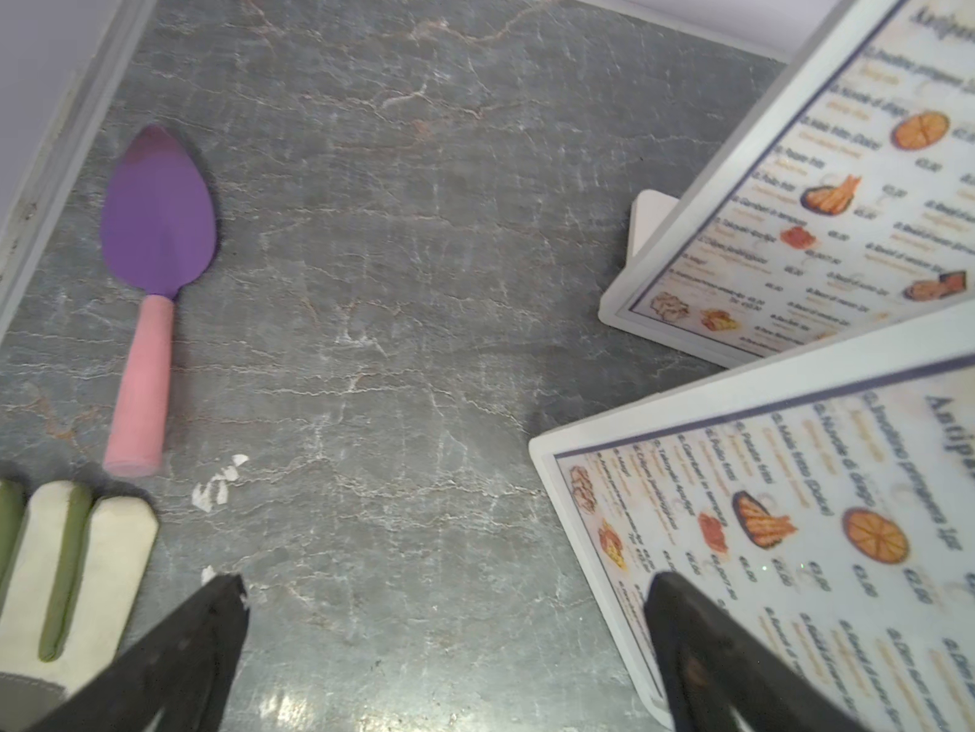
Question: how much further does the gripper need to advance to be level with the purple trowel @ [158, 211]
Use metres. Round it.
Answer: About 0.23m along the axis.

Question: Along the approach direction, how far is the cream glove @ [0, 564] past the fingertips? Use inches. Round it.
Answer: Looks like 4in.

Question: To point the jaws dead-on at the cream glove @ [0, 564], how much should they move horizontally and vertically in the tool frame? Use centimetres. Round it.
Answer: It's 24cm to the left and 11cm down in the gripper's frame.

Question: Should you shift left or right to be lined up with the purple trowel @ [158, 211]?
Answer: Left, I think.

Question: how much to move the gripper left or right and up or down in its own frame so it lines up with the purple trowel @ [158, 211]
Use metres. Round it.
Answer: Go 0.18m to the left and 0.05m up.

